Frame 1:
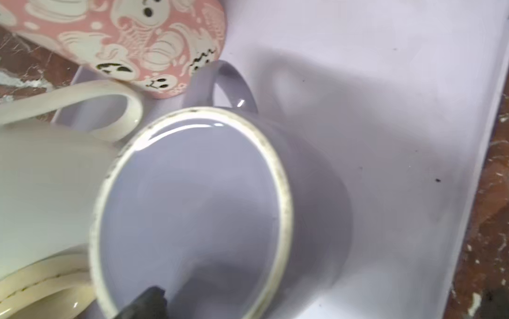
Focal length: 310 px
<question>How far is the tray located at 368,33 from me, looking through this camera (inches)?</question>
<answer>7.2 in.</answer>
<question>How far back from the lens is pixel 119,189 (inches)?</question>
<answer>5.0 in.</answer>
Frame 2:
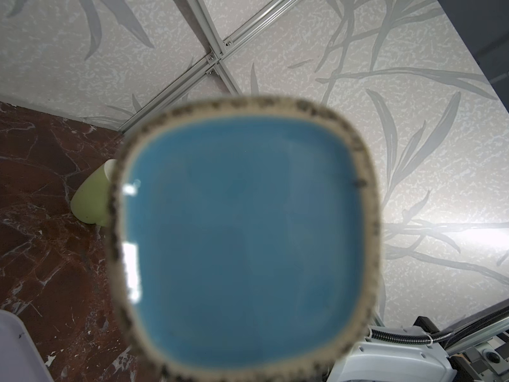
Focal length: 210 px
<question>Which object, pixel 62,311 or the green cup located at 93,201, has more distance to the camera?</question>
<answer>The green cup located at 93,201.</answer>
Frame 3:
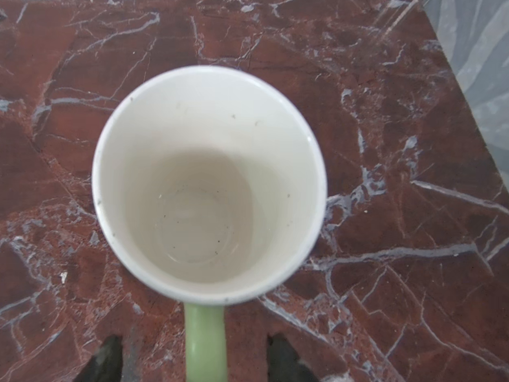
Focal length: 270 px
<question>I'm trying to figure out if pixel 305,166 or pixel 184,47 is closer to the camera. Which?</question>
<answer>Pixel 305,166.</answer>
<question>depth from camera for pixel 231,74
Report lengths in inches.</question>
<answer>4.4 in.</answer>
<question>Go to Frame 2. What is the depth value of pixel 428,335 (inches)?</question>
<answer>13.1 in.</answer>
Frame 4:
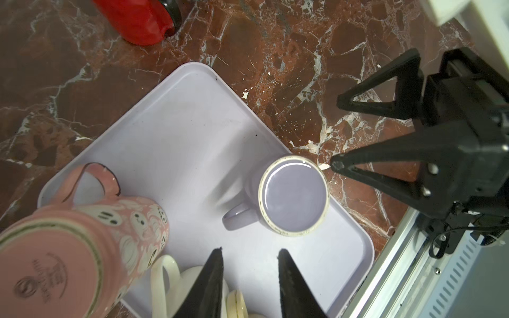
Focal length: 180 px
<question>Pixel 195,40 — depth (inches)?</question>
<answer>10.6 in.</answer>
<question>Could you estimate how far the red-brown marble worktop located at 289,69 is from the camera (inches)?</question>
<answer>11.3 in.</answer>
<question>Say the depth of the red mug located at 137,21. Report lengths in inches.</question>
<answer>8.5 in.</answer>
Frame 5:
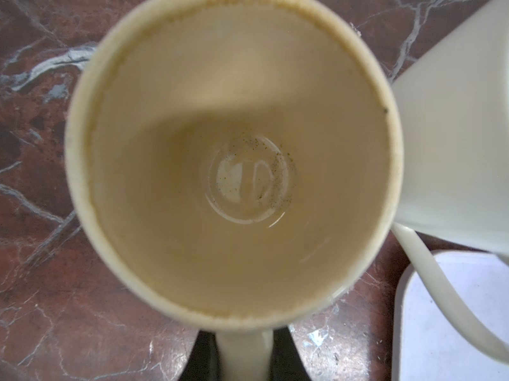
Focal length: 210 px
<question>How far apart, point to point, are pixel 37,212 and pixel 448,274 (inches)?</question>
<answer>10.8 in.</answer>
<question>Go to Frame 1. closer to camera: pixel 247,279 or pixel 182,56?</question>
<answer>Pixel 247,279.</answer>
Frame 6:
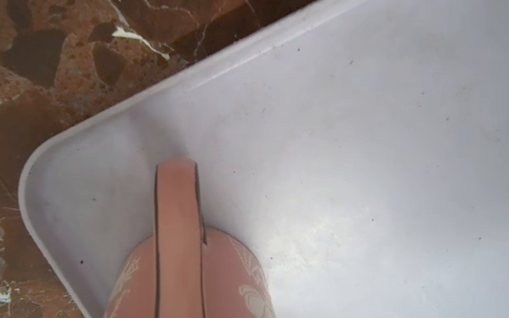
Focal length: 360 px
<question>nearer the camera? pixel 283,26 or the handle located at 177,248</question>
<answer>The handle located at 177,248.</answer>
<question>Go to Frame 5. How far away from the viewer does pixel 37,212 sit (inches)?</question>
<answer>5.2 in.</answer>
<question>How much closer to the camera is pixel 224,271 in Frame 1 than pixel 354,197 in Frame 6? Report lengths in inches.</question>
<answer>3.6 in.</answer>
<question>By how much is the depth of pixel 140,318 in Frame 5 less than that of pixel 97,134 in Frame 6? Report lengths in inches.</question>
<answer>1.2 in.</answer>
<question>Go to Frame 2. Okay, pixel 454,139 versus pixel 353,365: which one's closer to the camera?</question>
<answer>Pixel 353,365.</answer>
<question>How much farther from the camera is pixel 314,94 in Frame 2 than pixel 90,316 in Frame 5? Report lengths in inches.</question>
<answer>20.2 in.</answer>
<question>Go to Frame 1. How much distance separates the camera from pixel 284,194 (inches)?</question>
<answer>3.9 in.</answer>
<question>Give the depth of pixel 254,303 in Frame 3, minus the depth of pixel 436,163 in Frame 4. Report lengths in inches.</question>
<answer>3.1 in.</answer>
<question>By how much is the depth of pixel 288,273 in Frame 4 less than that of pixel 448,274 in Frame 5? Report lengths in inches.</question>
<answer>3.0 in.</answer>
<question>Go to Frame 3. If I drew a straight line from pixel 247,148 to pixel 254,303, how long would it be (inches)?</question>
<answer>4.1 in.</answer>
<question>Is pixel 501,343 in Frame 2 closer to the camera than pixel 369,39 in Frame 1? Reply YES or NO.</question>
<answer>NO.</answer>
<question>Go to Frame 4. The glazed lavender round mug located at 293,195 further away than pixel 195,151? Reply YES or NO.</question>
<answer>NO.</answer>
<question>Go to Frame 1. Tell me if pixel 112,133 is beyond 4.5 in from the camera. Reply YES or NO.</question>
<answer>YES.</answer>
